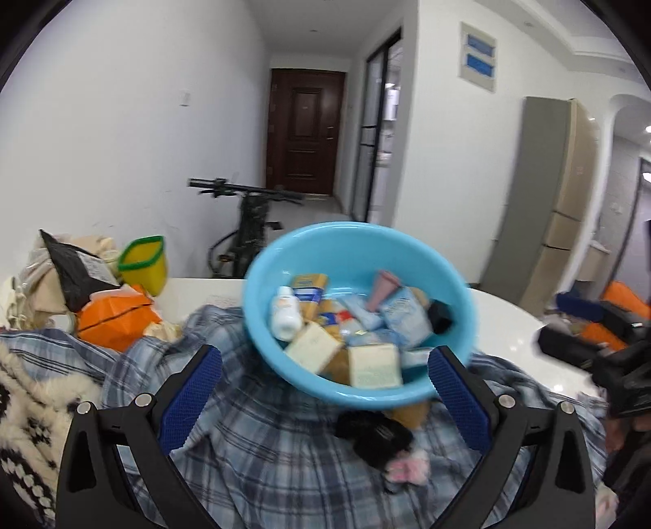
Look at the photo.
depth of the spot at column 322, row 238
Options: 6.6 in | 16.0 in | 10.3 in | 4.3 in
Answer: 16.0 in
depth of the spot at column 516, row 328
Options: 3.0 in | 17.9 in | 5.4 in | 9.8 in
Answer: 17.9 in
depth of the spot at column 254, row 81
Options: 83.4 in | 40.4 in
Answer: 83.4 in
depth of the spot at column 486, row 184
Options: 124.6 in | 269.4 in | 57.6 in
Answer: 57.6 in
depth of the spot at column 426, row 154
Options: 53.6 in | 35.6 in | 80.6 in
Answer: 53.6 in
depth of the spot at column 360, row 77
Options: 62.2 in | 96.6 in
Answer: 96.6 in
